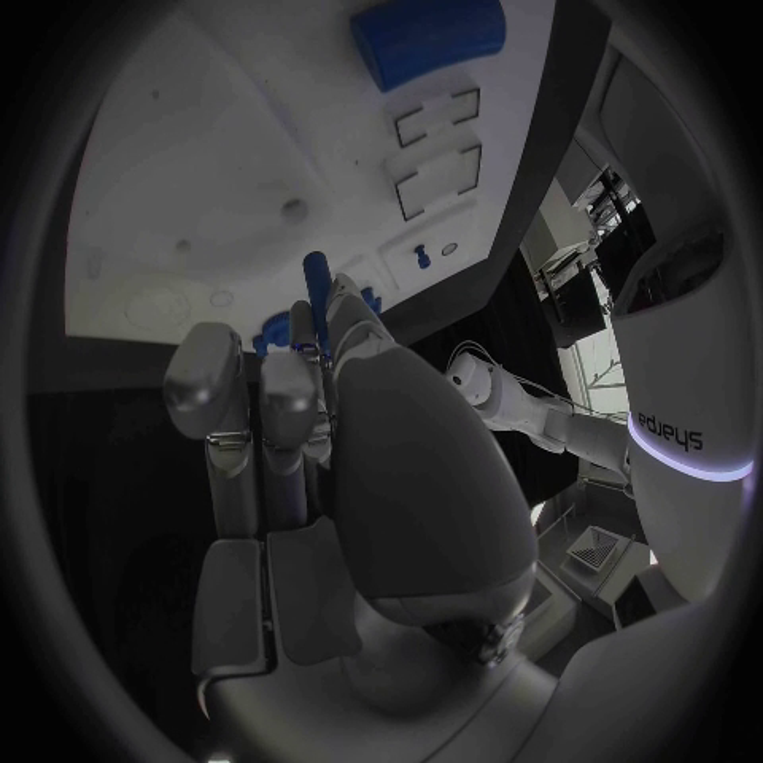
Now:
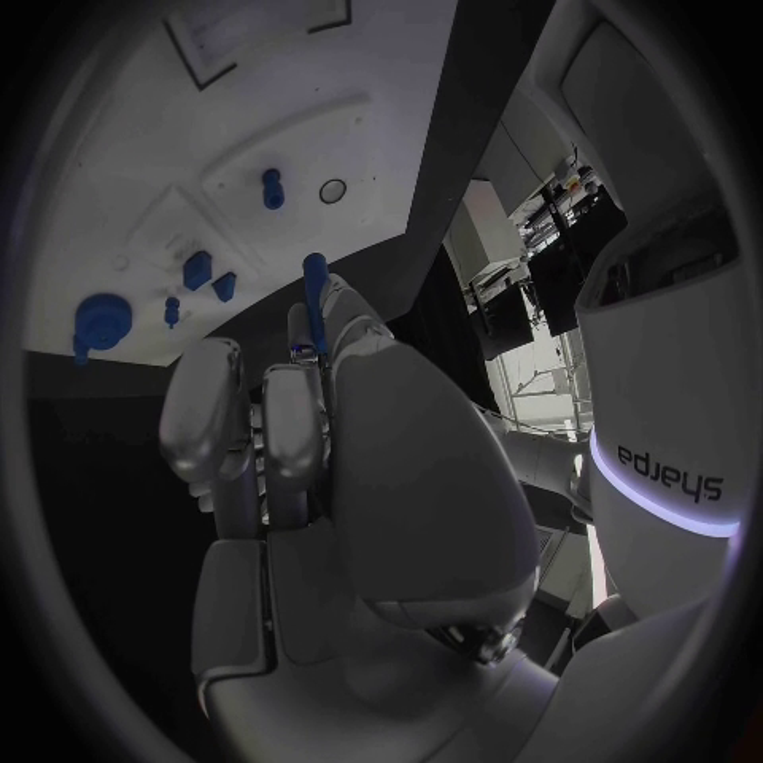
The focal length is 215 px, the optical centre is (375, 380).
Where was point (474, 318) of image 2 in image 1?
[546, 305]
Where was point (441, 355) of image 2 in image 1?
[514, 344]
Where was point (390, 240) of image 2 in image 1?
[477, 263]
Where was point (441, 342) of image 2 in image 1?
[514, 332]
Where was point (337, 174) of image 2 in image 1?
[453, 240]
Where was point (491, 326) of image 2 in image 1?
[563, 313]
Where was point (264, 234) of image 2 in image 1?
[405, 275]
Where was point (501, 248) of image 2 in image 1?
[569, 234]
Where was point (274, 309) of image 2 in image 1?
[392, 316]
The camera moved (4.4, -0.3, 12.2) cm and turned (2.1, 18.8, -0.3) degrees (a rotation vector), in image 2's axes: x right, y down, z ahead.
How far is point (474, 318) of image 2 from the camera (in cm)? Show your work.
In image 1: (546, 305)
Lens distortion: too large to triangulate
Estimated depth ≈ 158.5 cm
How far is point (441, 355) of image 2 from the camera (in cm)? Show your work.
In image 1: (514, 344)
Lens distortion: too large to triangulate
Estimated depth ≈ 139.5 cm
